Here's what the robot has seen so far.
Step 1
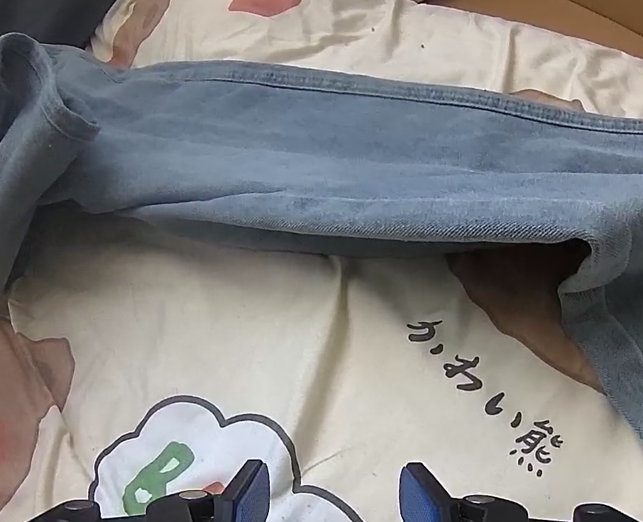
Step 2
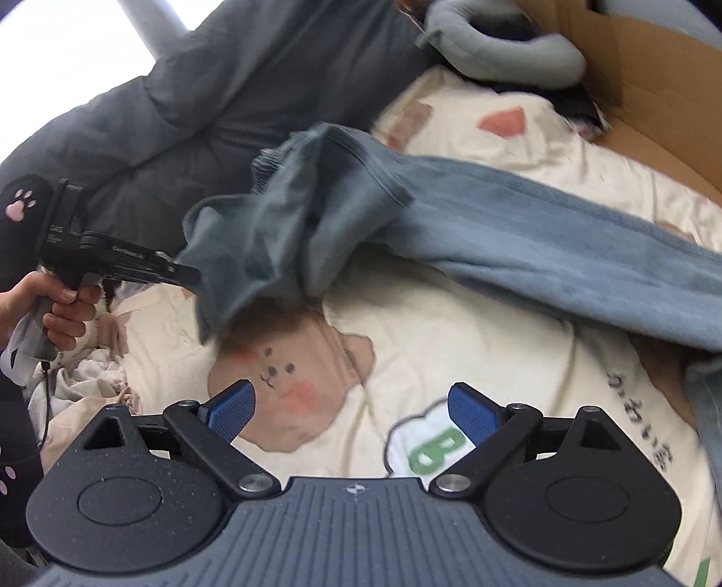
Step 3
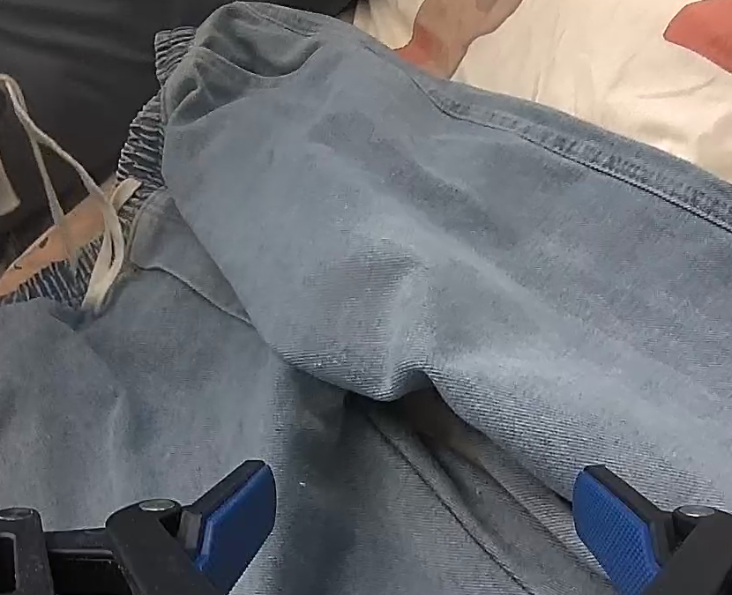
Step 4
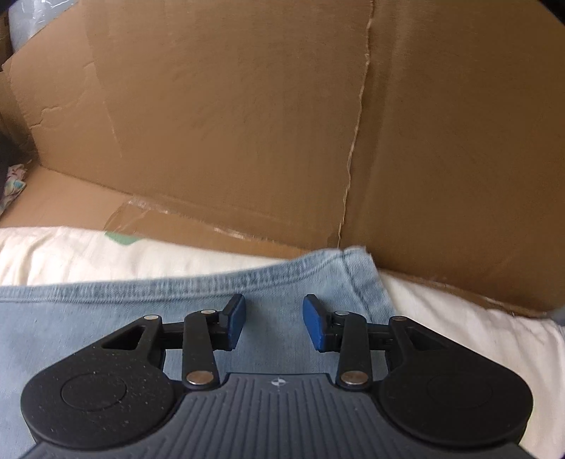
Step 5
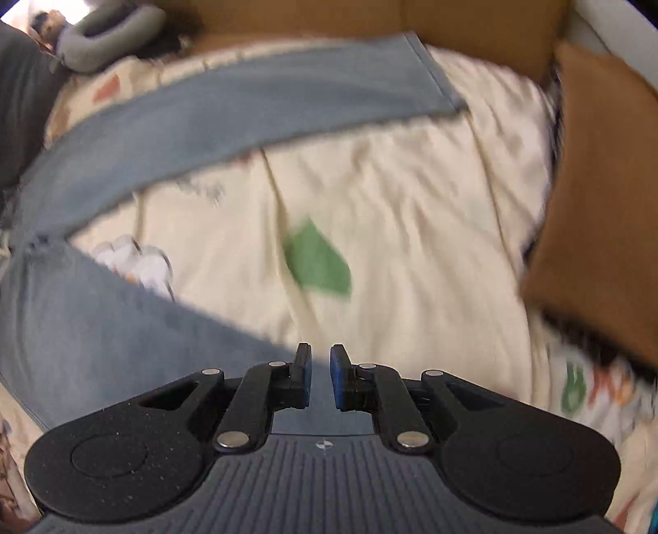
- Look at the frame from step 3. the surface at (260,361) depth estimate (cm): 28
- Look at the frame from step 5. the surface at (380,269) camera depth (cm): 25
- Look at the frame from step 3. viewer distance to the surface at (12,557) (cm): 8
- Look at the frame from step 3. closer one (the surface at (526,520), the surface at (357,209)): surface at (526,520)
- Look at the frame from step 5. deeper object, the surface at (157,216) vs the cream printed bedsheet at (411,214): surface at (157,216)
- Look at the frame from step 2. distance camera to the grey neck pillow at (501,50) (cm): 38
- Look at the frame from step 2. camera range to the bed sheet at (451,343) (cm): 30
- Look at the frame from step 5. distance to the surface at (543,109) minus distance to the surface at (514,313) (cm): 7
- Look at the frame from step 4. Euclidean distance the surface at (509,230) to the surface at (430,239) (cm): 5
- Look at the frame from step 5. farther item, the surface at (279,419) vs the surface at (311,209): surface at (311,209)
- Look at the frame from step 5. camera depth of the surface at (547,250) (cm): 18
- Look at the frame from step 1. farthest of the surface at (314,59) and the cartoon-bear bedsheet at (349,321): surface at (314,59)
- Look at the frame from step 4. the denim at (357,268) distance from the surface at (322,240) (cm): 4
